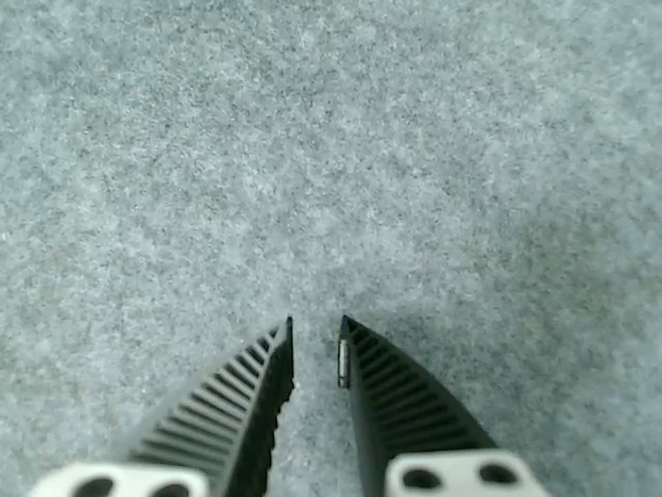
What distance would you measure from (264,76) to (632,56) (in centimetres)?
13.4

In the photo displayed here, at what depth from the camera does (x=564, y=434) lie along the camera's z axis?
0.153 metres

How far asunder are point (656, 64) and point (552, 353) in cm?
11.3

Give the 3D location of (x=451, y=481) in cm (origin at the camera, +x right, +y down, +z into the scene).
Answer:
(1.8, 3.4, 6.8)

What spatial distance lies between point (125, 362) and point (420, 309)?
0.100 metres

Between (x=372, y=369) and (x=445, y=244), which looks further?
(x=445, y=244)

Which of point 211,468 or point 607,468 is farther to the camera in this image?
point 607,468

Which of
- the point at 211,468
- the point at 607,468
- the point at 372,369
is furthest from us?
the point at 607,468

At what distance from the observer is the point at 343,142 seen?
0.541ft

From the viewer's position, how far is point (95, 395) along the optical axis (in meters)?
0.153

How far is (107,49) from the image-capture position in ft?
0.551

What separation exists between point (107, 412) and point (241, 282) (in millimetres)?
60

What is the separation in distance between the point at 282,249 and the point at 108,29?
4.01 inches

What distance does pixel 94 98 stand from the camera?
0.166 m

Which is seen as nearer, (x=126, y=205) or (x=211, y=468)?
(x=211, y=468)

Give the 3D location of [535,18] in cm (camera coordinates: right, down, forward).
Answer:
(7.5, -8.4, 17.1)

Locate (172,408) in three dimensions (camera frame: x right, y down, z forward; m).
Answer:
(-0.031, 0.031, 0.092)

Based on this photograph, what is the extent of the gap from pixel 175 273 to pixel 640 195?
0.536 feet

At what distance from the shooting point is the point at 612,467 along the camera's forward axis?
15.2 centimetres

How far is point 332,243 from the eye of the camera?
16.0 centimetres

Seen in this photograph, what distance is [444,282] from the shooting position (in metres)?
0.159

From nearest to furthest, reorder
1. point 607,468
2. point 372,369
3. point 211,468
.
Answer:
1. point 211,468
2. point 372,369
3. point 607,468

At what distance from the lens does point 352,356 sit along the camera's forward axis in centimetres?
10.9
